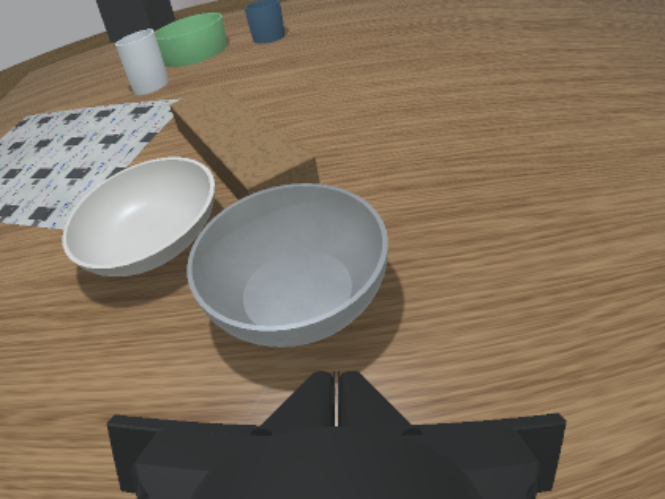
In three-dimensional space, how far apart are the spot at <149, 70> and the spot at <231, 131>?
about 23.2 centimetres
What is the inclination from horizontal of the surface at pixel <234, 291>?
about 41°
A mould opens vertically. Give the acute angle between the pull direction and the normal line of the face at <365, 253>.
about 54°
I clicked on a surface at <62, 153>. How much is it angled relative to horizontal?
about 0°
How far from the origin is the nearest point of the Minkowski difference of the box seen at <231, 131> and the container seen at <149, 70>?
about 13.0 centimetres
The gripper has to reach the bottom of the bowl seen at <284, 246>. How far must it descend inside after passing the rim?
about 3.4 centimetres
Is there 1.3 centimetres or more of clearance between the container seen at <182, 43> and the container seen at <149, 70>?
yes
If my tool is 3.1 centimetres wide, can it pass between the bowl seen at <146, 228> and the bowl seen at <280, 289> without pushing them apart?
no
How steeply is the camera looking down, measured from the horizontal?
about 44°
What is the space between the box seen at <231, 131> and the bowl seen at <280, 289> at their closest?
about 1.8 centimetres
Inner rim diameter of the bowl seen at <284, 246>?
about 9.7 centimetres
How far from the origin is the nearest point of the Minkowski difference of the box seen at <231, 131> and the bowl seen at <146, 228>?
about 1.1 centimetres
